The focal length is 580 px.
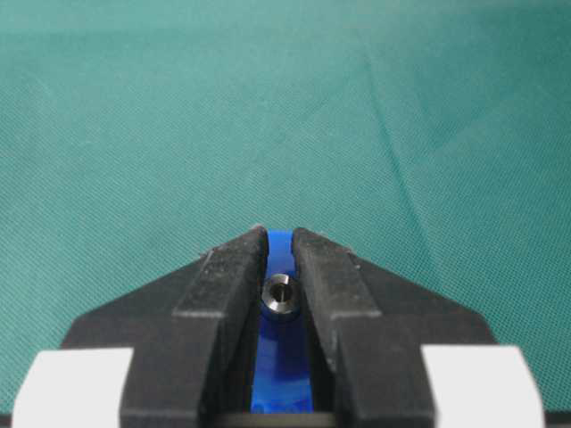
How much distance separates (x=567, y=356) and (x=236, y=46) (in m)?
0.203

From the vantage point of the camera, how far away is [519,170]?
262mm

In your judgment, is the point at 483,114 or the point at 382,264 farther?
the point at 483,114

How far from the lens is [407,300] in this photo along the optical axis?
0.091m

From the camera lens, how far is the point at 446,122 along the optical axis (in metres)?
0.274

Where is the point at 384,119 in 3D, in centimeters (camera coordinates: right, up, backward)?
(4.8, 4.9, -27.2)

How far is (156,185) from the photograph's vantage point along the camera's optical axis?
24.1 cm

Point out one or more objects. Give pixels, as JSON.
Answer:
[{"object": "blue gear", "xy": [278, 251]}, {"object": "shaft", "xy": [281, 297]}]

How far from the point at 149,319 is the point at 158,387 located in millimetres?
16

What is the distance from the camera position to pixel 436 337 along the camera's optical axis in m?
0.077

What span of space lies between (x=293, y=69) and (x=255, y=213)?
88 mm

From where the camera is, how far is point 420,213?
244 millimetres

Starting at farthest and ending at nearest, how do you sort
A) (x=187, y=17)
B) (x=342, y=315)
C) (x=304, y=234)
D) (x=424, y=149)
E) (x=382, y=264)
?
(x=187, y=17) → (x=424, y=149) → (x=382, y=264) → (x=304, y=234) → (x=342, y=315)

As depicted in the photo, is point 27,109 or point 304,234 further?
point 27,109

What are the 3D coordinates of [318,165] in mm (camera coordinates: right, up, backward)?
(16, 25, -254)

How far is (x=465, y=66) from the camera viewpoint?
297mm

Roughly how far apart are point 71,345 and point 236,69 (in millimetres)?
227

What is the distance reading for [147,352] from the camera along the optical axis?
7.3 centimetres
